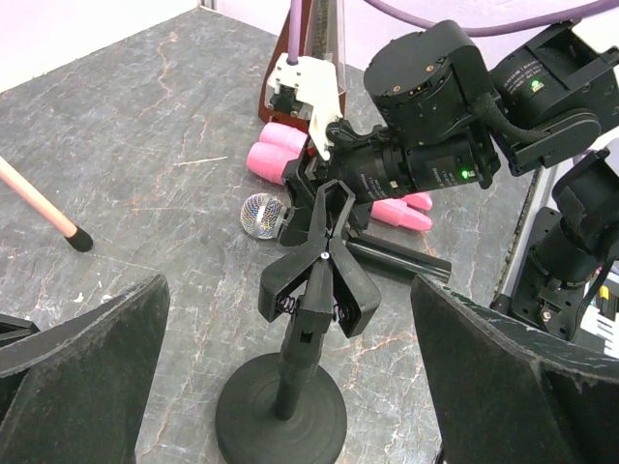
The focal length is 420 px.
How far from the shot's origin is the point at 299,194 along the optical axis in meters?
0.348

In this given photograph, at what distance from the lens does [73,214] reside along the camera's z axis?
0.455m

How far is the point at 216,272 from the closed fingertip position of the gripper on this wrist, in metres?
0.301

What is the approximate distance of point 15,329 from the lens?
144 millimetres

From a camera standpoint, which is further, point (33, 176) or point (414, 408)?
point (33, 176)

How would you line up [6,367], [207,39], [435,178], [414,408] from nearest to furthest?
[6,367] < [435,178] < [414,408] < [207,39]

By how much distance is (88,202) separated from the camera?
469 mm

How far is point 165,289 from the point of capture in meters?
0.146

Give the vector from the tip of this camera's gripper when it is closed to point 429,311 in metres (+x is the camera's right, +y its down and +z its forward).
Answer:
(0.044, 0.006, -0.018)

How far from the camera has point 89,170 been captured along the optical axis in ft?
1.647

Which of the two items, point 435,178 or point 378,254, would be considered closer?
point 435,178

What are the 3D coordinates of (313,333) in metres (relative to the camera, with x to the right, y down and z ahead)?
(0.002, 0.049, 0.203)

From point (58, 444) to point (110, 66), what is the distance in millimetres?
705

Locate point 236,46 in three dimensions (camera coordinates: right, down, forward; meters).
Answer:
(-0.132, -0.333, 0.745)

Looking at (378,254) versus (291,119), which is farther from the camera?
(291,119)

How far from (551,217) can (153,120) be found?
0.553 meters

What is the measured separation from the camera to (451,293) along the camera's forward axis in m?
0.122

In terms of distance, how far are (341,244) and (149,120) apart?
485 millimetres

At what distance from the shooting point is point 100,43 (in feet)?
2.259

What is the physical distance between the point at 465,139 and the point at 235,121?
39.1 cm

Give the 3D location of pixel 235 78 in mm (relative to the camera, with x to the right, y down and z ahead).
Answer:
(-121, -250, 678)

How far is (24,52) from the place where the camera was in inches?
23.75

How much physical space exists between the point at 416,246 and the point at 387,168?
0.195 m

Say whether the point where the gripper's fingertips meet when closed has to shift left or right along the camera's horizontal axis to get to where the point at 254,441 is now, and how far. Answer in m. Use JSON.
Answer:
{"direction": "left", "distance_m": 0.036}

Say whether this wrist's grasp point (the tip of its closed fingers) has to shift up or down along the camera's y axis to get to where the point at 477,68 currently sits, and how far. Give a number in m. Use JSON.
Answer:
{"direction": "up", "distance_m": 0.119}

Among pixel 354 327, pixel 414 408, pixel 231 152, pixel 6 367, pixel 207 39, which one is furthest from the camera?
pixel 207 39

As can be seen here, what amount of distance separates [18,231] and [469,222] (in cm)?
52.4
